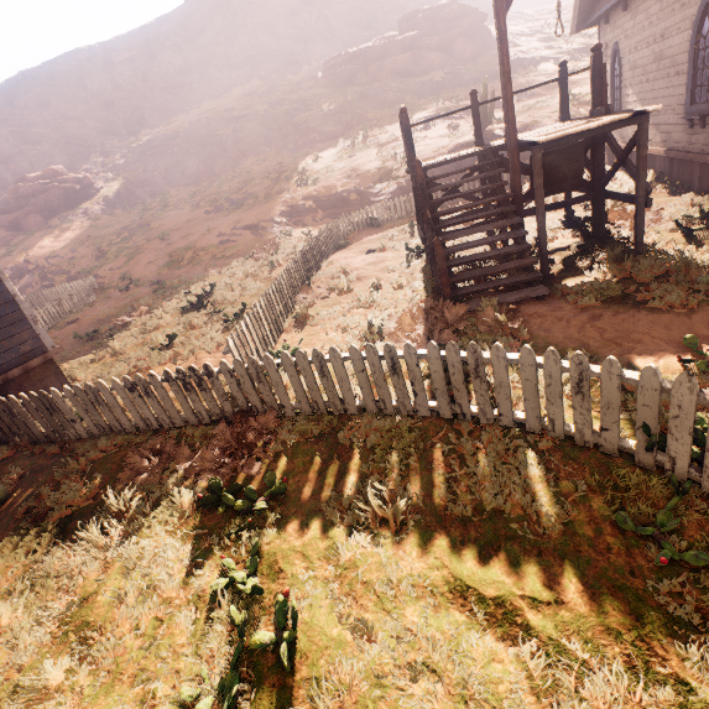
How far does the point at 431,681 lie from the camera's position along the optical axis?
2.50 m

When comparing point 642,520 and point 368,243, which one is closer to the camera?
point 642,520

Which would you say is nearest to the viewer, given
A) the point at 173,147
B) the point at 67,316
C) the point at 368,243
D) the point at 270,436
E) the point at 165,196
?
the point at 270,436

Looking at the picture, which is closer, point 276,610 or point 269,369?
point 276,610

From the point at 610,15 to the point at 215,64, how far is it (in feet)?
192

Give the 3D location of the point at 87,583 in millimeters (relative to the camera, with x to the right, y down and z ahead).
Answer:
(-2786, 2390, 4160)

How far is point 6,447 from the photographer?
7.50 meters

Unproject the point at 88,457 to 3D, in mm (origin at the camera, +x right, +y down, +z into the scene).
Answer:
(-4273, 1653, 6406)

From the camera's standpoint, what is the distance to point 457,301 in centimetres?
710

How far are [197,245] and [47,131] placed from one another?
43.8m

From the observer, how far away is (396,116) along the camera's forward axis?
32.3 meters

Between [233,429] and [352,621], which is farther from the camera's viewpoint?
[233,429]

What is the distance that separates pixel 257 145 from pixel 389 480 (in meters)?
43.3

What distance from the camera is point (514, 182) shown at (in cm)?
751

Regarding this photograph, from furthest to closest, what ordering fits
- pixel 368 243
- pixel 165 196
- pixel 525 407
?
pixel 165 196
pixel 368 243
pixel 525 407

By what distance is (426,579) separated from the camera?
307cm

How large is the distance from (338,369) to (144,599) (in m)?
2.99

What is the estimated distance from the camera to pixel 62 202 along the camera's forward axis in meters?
38.5

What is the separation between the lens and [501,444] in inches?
161

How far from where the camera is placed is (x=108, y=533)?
15.9ft

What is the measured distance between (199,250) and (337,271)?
1493 centimetres

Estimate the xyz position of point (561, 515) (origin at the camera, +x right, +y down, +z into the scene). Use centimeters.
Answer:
(168, 131, 321)

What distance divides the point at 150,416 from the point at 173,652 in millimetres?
4015
